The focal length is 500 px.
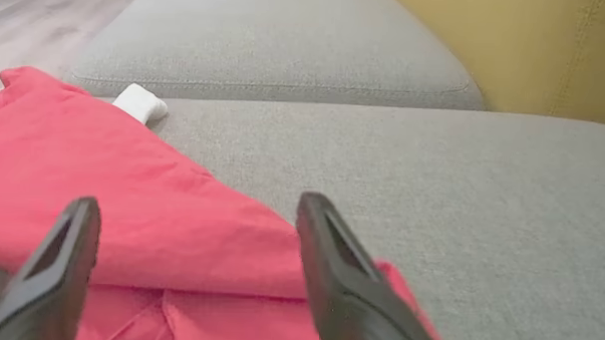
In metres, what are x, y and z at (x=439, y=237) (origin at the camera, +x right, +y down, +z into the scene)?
(0.072, 0.036, 0.288)

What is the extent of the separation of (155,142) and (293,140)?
0.456 feet

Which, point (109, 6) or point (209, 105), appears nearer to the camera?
point (209, 105)

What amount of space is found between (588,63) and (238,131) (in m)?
0.413

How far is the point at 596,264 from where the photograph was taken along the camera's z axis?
291mm

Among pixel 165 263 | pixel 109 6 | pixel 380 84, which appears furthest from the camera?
pixel 109 6

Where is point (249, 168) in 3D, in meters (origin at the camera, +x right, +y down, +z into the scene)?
(-0.035, -0.001, 0.323)

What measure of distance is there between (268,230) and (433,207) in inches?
5.85

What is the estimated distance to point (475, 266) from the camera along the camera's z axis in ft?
0.892

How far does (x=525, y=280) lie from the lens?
269 millimetres

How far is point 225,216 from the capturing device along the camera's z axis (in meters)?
0.201

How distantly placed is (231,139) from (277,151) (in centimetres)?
3.7

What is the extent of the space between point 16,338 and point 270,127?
13.20 inches

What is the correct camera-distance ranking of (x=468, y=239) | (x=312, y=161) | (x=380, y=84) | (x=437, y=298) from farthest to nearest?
(x=380, y=84), (x=312, y=161), (x=468, y=239), (x=437, y=298)

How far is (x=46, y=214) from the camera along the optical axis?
7.51 inches

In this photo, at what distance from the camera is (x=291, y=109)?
442mm

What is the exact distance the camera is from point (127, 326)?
17.4 centimetres

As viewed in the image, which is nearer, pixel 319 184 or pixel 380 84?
pixel 319 184

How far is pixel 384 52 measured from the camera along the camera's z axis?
677 millimetres

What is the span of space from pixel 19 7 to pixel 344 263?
2.716 metres

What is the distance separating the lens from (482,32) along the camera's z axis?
0.743 m

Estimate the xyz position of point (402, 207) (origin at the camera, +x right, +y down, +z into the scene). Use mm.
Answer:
(57, 22, 309)

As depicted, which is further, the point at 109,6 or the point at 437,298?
the point at 109,6
